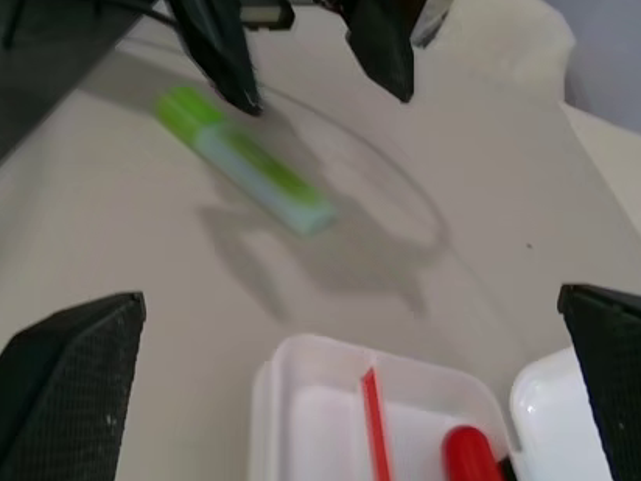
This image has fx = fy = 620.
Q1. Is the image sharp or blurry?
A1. Somewhat blurry

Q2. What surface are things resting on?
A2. A plain, light-coloured tabletop

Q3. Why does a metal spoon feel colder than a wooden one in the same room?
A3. Metal conducts heat away from your hand faster than wood does.

Q4. The spot at pixel 375,324 or the spot @ 246,159: which one is nearer the camera?
A4. The spot at pixel 375,324.

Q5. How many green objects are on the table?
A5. There is one green object on the table.

